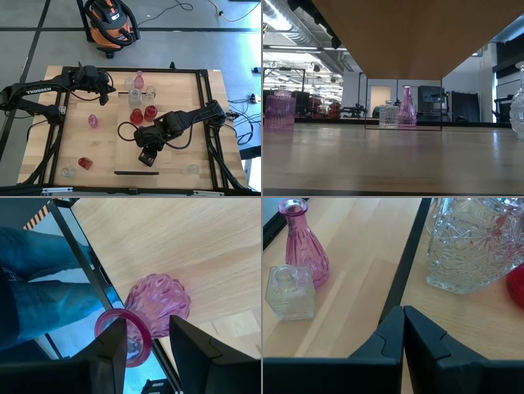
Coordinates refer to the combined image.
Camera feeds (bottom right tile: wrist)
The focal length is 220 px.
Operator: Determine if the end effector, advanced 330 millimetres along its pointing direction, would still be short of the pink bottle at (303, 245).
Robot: No.
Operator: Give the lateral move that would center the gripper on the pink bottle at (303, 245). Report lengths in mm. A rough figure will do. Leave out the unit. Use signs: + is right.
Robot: -120
